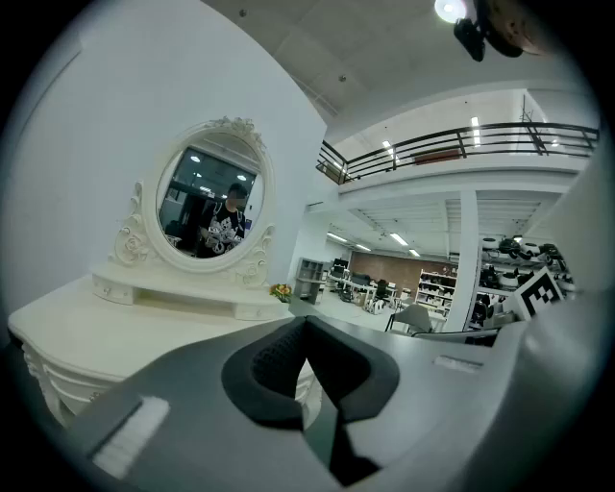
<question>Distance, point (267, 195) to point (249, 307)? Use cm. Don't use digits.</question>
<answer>forty-nine centimetres</answer>
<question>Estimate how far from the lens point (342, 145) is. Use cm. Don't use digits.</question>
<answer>three hundred eighty-six centimetres</answer>
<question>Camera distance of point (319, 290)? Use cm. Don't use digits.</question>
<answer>four hundred eighteen centimetres</answer>
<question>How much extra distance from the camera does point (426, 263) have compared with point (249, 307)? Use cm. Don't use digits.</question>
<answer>four hundred twenty-two centimetres</answer>
